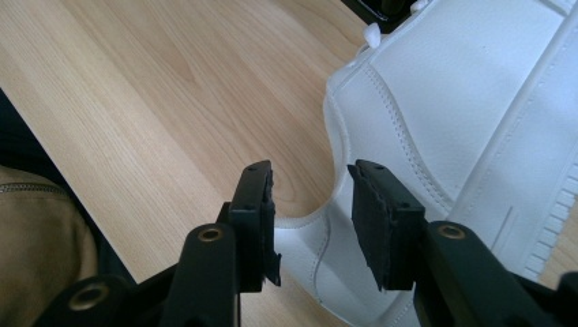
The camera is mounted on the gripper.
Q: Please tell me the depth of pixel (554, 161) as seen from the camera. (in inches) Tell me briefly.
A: Relative to the camera, pixel (554, 161) sits at a depth of 4.2 inches.
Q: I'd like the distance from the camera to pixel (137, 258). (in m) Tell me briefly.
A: From where the picture was taken, pixel (137, 258) is about 0.204 metres away.
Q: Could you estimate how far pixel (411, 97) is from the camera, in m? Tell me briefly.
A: Pixel (411, 97) has a depth from the camera of 0.123 metres.
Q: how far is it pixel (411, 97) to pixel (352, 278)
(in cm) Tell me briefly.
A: The distance separating pixel (411, 97) and pixel (352, 278) is roughly 7.9 centimetres.
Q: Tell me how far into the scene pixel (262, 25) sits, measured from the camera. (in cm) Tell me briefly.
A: Pixel (262, 25) has a depth from the camera of 23.0 centimetres.
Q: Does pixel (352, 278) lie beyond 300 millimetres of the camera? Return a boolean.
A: False
